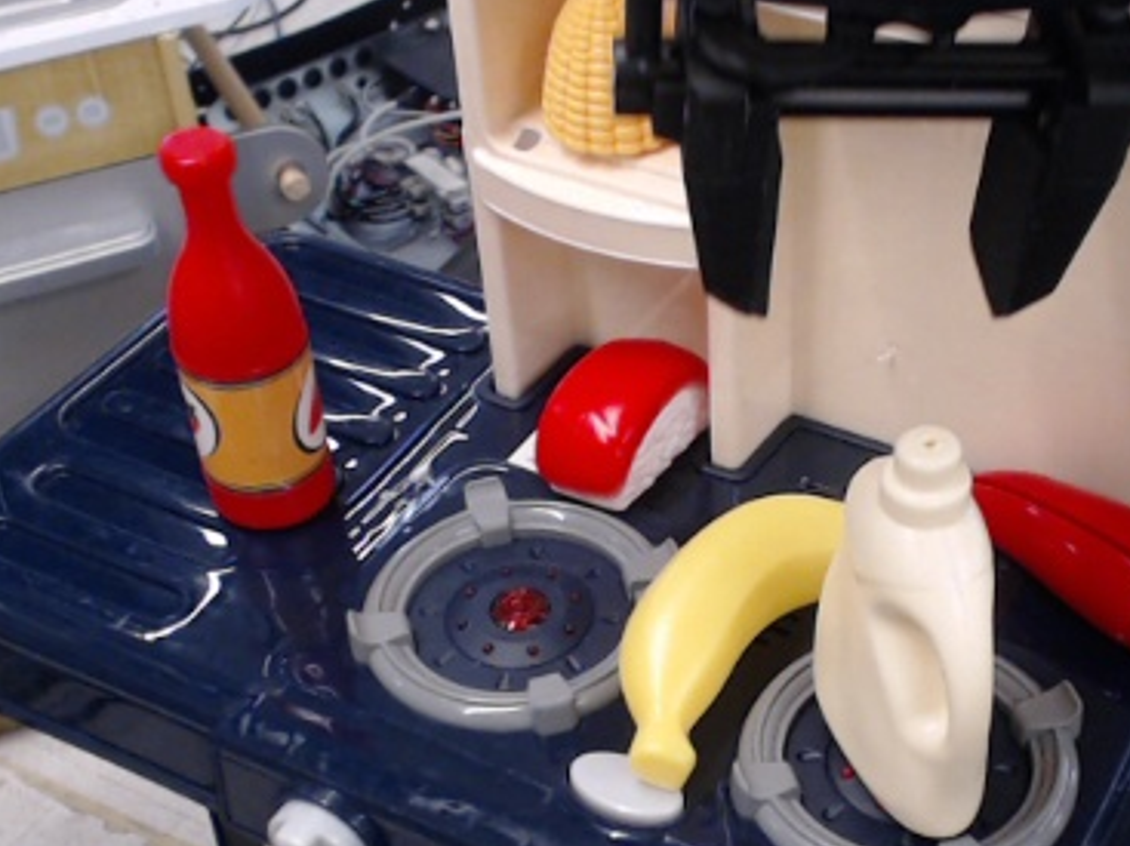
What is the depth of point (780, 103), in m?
0.32
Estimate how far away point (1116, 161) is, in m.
0.33
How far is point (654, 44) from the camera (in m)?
0.31
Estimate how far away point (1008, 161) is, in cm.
35.2
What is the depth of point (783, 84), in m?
0.32
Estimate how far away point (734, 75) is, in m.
0.31
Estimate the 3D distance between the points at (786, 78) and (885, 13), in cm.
2.3
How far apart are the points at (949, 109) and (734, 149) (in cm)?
4.0
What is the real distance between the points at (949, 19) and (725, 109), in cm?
3.9
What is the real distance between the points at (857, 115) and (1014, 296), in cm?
4.9
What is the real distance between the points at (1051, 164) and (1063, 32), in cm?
2.4
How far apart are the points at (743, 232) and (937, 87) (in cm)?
4.2
